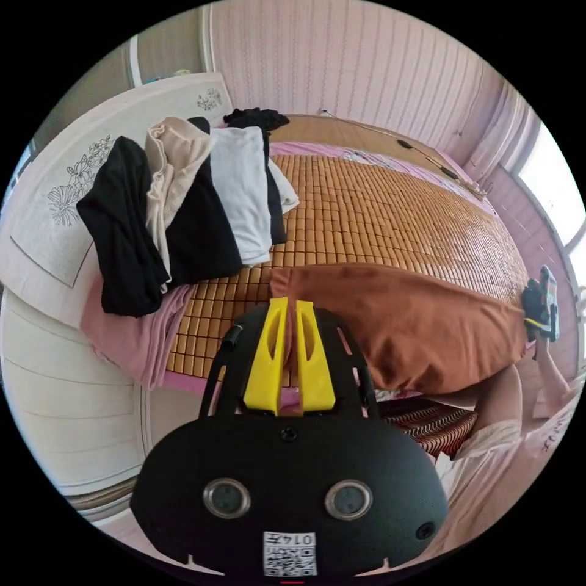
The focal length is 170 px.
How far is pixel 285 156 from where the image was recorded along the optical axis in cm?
57.9

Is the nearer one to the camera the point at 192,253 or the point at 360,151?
the point at 192,253

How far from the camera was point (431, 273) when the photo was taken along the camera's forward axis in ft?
1.218

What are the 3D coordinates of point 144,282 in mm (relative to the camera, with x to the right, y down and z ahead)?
(-199, -21, 176)

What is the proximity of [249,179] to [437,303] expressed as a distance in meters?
0.451

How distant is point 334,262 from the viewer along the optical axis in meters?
0.366

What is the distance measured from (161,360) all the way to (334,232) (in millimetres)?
490

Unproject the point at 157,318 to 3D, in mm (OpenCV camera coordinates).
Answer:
(-260, 39, 264)

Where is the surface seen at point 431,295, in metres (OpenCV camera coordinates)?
(0.304, -0.006, 0.310)

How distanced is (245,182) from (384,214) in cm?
41.8

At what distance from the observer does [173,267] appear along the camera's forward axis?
0.242 metres

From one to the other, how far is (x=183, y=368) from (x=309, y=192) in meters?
0.563

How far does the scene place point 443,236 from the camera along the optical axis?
441mm

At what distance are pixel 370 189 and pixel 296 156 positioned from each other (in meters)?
0.343

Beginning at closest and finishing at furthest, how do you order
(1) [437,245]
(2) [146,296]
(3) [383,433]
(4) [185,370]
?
1. (3) [383,433]
2. (2) [146,296]
3. (4) [185,370]
4. (1) [437,245]

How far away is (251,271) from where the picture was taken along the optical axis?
1.177ft

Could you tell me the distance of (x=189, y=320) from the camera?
0.316 meters

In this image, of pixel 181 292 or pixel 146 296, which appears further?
pixel 181 292

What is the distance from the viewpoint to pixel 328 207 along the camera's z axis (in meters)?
0.441

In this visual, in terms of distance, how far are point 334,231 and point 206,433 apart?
44.8cm

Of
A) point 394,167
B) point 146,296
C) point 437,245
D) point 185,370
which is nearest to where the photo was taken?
point 146,296

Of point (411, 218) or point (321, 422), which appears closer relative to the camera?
point (321, 422)

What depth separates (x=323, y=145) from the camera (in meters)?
0.647
